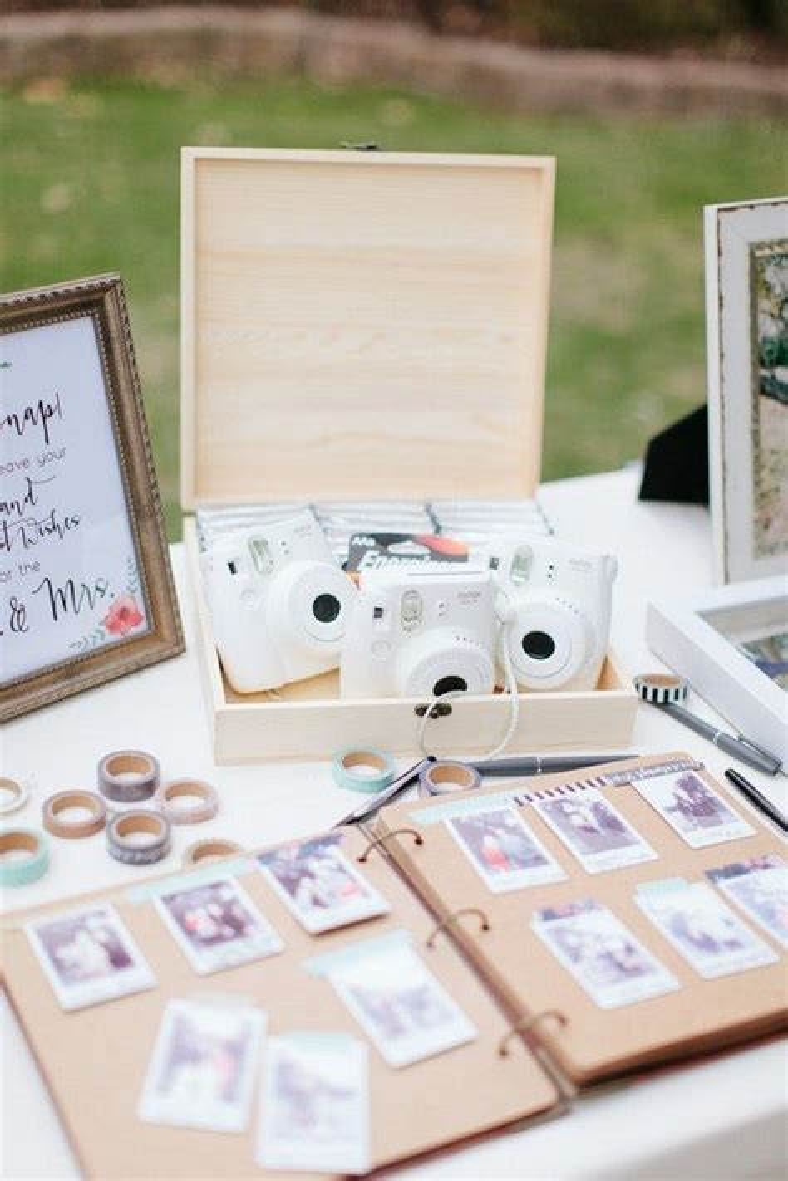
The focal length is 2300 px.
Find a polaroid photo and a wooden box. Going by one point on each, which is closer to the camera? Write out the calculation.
Polaroid photo: at (399, 1004), depth ≈ 125.6 cm
Wooden box: at (366, 392), depth ≈ 179.1 cm
Comparison: 125.6 < 179.1
Answer: polaroid photo
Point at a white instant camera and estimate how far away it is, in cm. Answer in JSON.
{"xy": [276, 603], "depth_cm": 151.0}
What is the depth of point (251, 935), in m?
1.289
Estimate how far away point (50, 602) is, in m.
1.511
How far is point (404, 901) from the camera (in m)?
1.325
